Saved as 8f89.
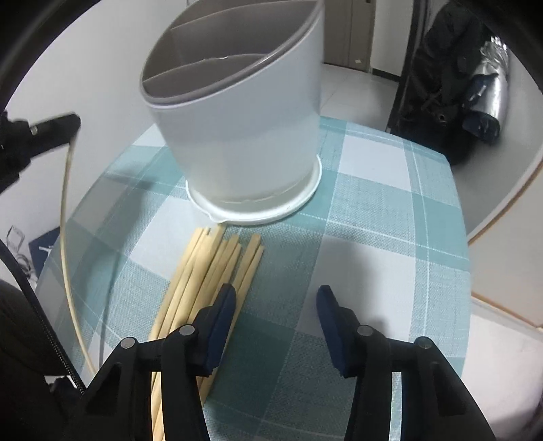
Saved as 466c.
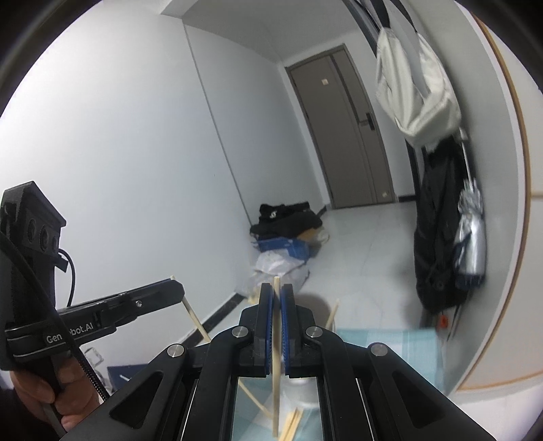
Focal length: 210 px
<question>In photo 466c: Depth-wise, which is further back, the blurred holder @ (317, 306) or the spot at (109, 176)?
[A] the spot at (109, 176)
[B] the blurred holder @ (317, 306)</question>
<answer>A</answer>
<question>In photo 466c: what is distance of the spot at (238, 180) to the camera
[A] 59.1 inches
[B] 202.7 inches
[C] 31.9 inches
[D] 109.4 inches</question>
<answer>A</answer>
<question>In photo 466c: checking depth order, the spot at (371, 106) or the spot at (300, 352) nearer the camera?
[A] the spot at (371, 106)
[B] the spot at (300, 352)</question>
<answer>B</answer>
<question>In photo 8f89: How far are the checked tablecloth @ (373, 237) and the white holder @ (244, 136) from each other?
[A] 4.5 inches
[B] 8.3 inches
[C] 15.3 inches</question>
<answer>A</answer>
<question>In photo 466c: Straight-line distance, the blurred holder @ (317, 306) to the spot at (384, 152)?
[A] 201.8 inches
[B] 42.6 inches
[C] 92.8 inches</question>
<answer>C</answer>
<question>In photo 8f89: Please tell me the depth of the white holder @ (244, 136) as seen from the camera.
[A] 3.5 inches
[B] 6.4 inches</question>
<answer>A</answer>
